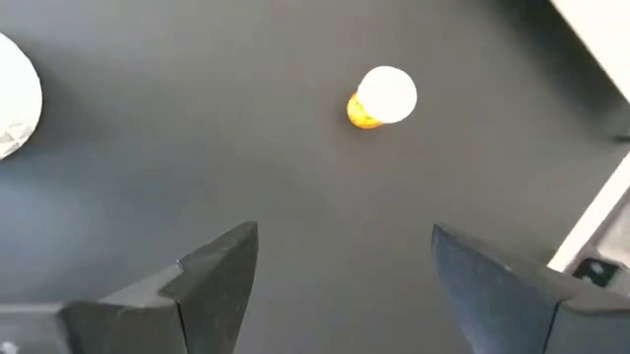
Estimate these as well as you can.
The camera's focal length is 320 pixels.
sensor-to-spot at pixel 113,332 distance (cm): 4.2
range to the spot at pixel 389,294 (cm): 33.9
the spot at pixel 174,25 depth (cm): 29.8
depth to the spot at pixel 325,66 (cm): 32.0
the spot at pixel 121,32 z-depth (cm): 29.1
